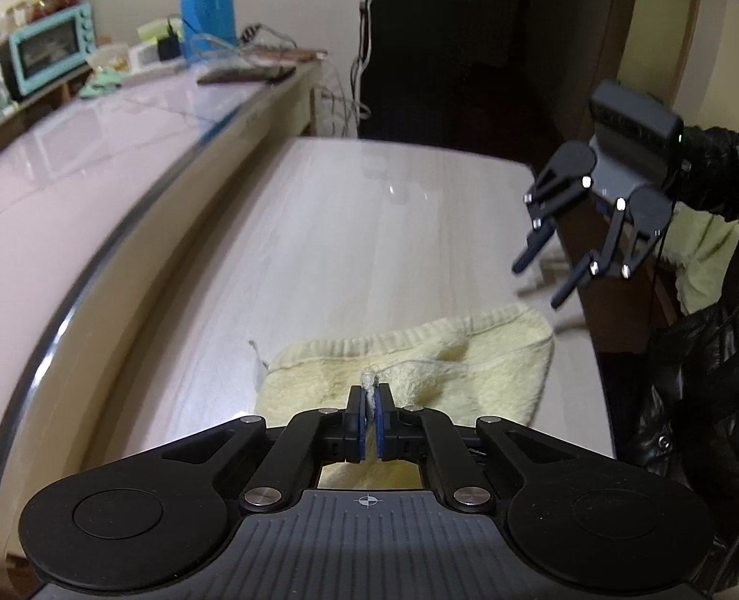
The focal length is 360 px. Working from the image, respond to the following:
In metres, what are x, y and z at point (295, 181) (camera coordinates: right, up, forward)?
(-0.090, 0.146, 0.414)

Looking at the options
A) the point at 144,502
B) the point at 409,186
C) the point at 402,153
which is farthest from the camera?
the point at 402,153

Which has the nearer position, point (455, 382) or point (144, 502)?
point (144, 502)

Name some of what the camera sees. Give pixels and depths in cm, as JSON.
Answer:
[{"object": "towel", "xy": [461, 354], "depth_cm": 26.0}, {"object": "raised ledge", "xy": [148, 198], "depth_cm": 23.9}]

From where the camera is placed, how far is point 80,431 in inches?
6.58

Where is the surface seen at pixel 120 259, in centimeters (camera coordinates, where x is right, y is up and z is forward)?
(-17.1, 2.9, 20.0)

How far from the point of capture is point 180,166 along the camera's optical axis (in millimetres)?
272

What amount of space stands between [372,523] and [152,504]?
0.04 meters

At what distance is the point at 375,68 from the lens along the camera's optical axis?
30.27 inches

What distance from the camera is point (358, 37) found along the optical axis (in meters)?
0.78

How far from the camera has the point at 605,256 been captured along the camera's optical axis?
0.780 feet

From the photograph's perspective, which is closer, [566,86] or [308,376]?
[308,376]

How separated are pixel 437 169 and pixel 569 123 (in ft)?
7.93

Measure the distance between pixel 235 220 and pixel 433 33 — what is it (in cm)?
72.4

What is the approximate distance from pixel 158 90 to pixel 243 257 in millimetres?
452

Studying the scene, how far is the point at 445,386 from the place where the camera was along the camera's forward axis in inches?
9.27

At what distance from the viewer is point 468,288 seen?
31.2cm

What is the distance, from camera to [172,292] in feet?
0.95
